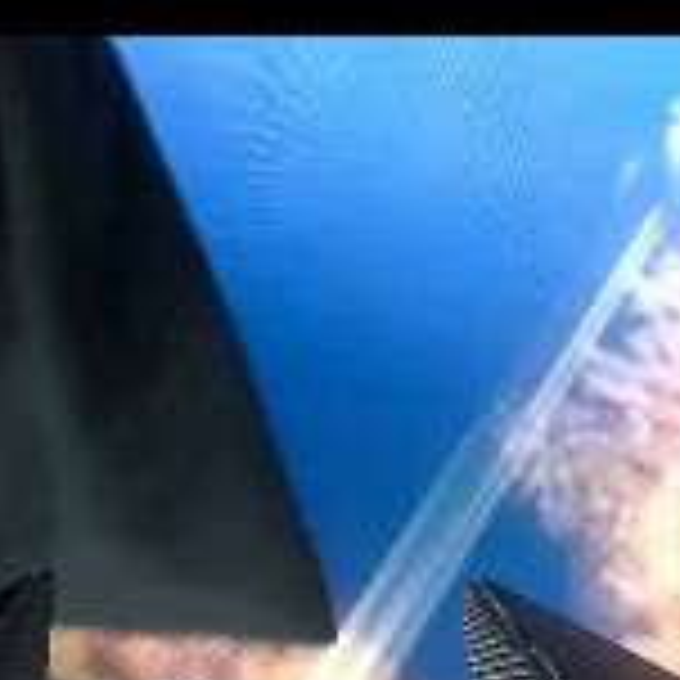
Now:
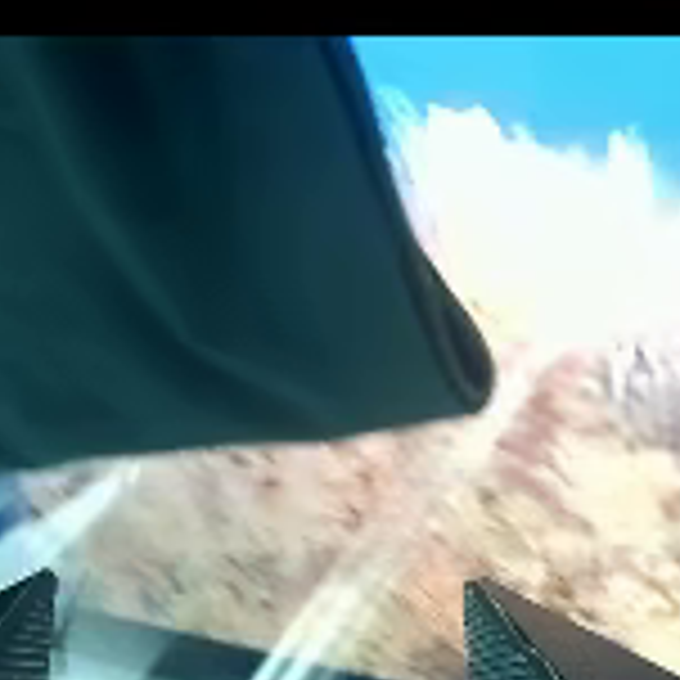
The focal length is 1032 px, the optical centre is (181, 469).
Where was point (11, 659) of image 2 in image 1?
on the gripper
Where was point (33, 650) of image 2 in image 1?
on the gripper
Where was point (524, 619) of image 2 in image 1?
on the gripper
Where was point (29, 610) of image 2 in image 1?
on the gripper
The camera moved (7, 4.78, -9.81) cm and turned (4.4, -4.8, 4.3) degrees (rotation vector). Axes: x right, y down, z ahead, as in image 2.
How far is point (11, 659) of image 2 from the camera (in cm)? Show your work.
Same point in image 1: it moves with the camera, so can't triangulate
Estimated depth ≈ 15.1 cm
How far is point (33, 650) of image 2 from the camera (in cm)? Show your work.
Same point in image 1: it moves with the camera, so can't triangulate
Estimated depth ≈ 15.6 cm
